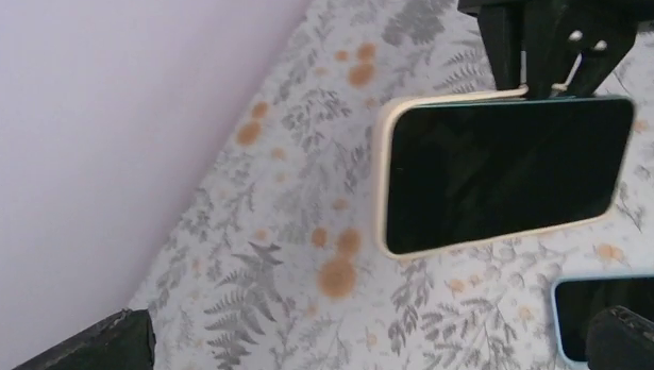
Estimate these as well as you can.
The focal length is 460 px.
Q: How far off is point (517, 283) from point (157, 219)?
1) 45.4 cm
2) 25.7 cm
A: 1) 45.4 cm
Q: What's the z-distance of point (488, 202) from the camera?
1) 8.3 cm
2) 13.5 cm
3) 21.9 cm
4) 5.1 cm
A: 3) 21.9 cm
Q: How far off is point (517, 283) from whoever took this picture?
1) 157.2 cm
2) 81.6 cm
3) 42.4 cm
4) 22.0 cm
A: 3) 42.4 cm
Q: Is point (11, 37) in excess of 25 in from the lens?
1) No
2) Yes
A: 1) No
